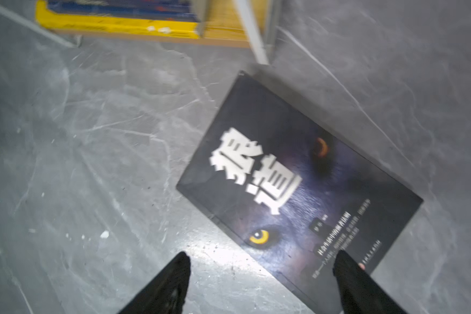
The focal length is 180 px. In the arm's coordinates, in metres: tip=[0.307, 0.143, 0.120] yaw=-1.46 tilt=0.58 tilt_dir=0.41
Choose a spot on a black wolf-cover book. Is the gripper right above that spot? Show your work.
Black wolf-cover book: at (298, 181)
Where the gripper would land: (275, 217)
Error right in the picture ≈ 0.023 m
Error up in the picture ≈ 0.036 m
Picture right, in the arm's axes = (cos(yaw), sin(yaw)) = (cos(-1.46), sin(-1.46)) = (0.111, -0.994)
Picture up, in the arm's axes = (-sin(yaw), cos(yaw)) = (0.994, 0.111)
Move = error right × picture right + error up × picture up = 0.023 × (0.111, -0.994) + 0.036 × (0.994, 0.111) = (0.038, -0.019) m
New position = tip + move = (0.307, 0.143) + (0.038, -0.019) = (0.345, 0.124) m
Length of the move = √(0.038² + (-0.019)²) = 0.042 m
Lined up (within 0.02 m)? 0.042 ≥ 0.02, so no
